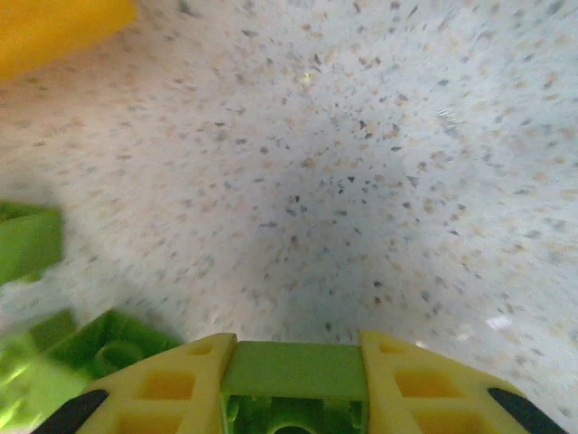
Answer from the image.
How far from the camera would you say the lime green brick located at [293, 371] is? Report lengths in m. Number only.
0.074
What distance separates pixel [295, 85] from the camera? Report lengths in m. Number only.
0.101
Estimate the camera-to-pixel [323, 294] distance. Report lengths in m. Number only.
0.112
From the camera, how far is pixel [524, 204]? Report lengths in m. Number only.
0.097
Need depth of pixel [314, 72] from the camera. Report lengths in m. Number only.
0.100
